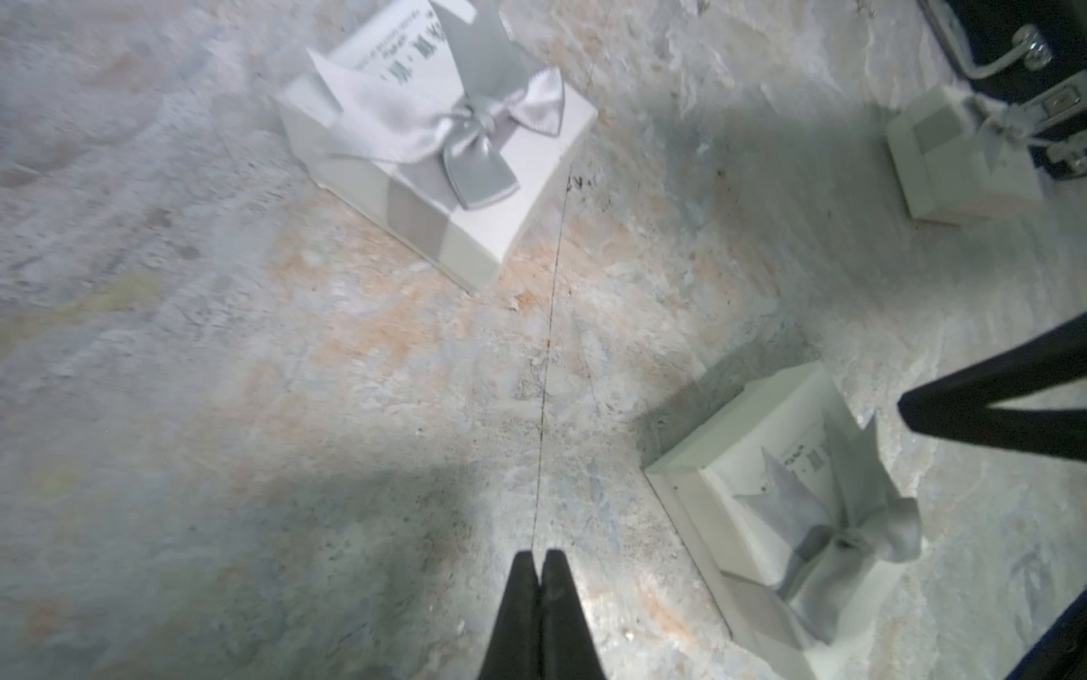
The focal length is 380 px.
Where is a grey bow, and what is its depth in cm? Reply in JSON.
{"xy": [394, 126], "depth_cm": 10.6}
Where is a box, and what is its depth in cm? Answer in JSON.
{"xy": [466, 239], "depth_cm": 11.5}
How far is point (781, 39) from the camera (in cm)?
26.1
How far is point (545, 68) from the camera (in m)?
0.128
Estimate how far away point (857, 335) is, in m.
0.212
